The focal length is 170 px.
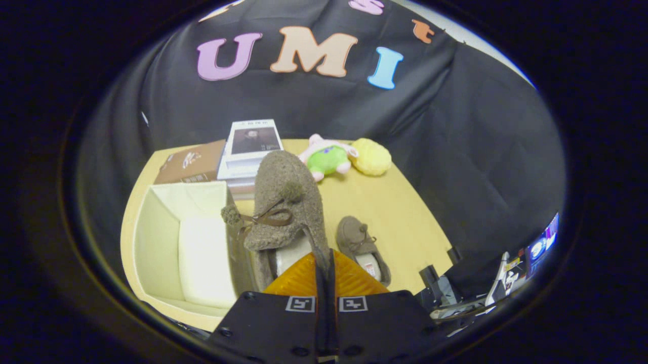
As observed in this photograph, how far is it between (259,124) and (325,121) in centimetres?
39.5

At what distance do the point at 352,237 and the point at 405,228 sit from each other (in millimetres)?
226

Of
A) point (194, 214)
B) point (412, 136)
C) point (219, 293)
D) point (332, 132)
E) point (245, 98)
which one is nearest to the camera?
point (219, 293)

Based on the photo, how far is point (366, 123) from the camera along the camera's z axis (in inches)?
35.39

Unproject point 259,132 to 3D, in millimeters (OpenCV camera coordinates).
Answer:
(-243, -226, 519)

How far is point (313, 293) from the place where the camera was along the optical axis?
0.256ft

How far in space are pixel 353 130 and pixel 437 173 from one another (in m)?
0.652

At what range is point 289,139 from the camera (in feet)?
2.483

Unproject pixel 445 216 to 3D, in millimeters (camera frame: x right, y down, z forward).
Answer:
(783, 212, 897)

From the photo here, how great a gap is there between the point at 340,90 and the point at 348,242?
793 mm

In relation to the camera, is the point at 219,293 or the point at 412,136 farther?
the point at 412,136

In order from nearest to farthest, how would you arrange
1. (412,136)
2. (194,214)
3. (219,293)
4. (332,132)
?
(219,293), (194,214), (332,132), (412,136)

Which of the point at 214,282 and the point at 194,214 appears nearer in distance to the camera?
the point at 214,282

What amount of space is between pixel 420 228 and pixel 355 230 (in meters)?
0.274

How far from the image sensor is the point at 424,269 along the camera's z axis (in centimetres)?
34.8

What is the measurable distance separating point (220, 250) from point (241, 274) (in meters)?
0.146

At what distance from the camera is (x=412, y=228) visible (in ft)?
1.559

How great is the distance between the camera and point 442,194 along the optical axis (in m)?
0.921

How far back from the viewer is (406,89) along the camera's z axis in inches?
28.98

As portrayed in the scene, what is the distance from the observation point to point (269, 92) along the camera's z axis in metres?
0.618

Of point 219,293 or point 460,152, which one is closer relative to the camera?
point 219,293

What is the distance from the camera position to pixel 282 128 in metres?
0.806

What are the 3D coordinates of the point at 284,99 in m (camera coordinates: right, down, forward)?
(-0.213, -0.491, 0.674)
